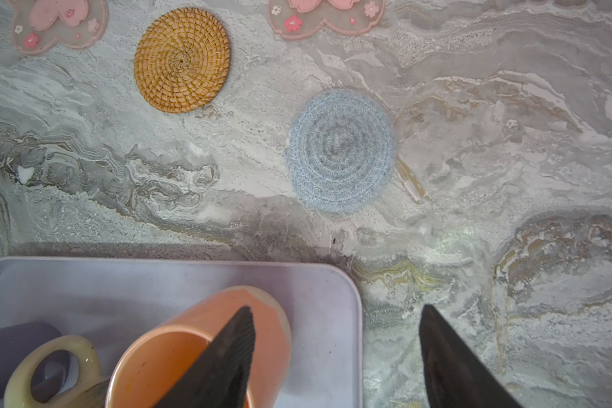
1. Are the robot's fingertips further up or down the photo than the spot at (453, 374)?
In the photo, the robot's fingertips appear further up.
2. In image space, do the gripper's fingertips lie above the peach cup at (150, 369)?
Yes.
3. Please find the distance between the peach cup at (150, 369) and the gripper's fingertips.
It measures 16.5 centimetres.
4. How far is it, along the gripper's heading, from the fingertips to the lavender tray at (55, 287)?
12.5 centimetres from the fingertips.
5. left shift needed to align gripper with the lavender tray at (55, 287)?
yes
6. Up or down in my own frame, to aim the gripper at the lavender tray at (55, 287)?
The gripper should go down.
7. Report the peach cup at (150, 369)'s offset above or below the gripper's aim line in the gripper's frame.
You'd move 10.2 centimetres down.
